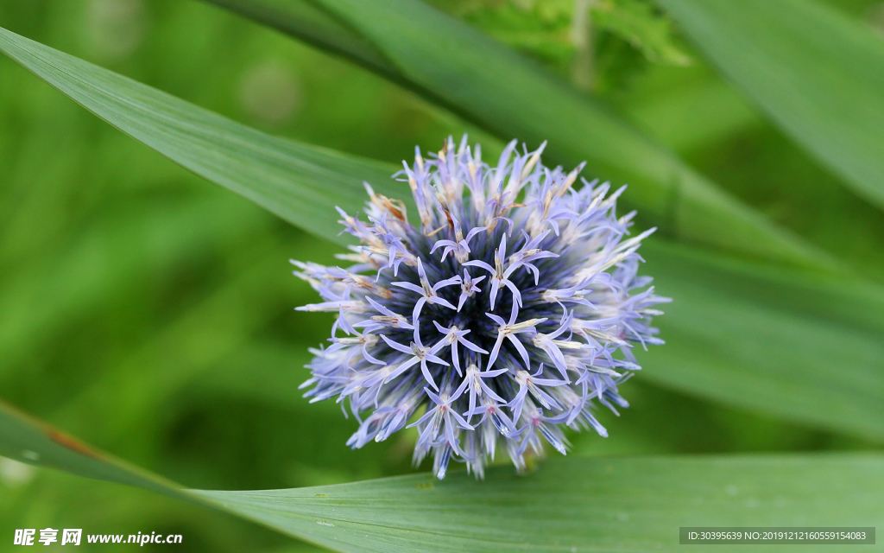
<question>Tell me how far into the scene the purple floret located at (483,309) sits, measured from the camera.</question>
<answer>89 mm</answer>
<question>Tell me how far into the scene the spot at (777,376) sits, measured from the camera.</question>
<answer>112 mm</answer>
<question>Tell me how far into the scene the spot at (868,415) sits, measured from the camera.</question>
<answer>114 mm</answer>
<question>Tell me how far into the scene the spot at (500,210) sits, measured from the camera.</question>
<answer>86 mm</answer>
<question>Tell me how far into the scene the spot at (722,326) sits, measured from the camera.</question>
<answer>110 mm</answer>
